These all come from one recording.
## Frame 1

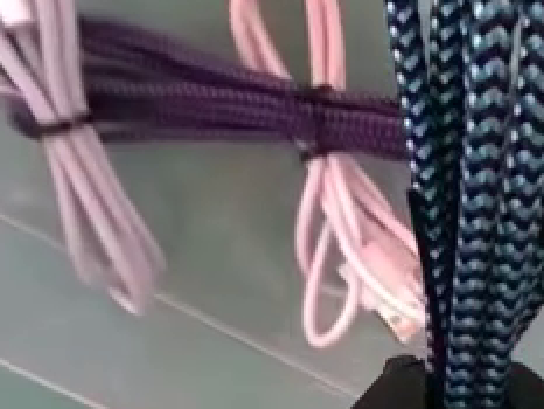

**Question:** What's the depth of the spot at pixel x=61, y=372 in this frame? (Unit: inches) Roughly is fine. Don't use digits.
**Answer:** Ten inches

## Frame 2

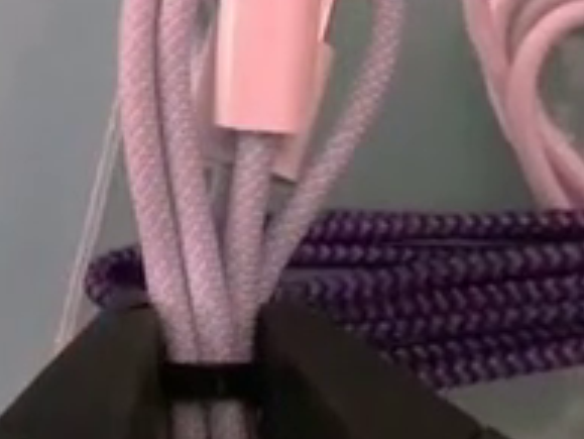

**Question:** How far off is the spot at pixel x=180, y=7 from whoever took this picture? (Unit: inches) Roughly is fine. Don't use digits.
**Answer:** Four inches

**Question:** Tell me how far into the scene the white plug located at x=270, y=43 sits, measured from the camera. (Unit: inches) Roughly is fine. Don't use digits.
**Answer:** Four inches

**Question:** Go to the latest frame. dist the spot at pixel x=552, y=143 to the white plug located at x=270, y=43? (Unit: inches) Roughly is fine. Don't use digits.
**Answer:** Two inches

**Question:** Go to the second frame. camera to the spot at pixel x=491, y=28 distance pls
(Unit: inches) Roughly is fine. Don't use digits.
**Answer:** Six inches

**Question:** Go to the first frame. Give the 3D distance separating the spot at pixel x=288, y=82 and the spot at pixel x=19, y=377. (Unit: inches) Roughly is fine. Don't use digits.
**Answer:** Five inches

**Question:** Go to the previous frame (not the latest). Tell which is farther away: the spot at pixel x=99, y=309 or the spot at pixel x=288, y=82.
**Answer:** The spot at pixel x=99, y=309

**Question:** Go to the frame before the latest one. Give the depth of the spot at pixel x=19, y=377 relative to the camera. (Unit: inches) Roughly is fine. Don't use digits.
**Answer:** Ten inches

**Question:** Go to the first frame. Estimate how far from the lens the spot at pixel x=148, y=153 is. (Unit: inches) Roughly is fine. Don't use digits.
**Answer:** Nine inches

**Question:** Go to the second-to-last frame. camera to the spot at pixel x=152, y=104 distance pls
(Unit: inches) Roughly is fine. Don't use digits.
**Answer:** Eight inches

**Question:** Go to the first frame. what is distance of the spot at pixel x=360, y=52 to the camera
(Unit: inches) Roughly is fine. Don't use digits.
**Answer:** Nine inches

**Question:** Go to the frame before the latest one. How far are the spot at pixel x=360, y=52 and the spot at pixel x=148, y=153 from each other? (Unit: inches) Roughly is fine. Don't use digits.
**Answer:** Three inches

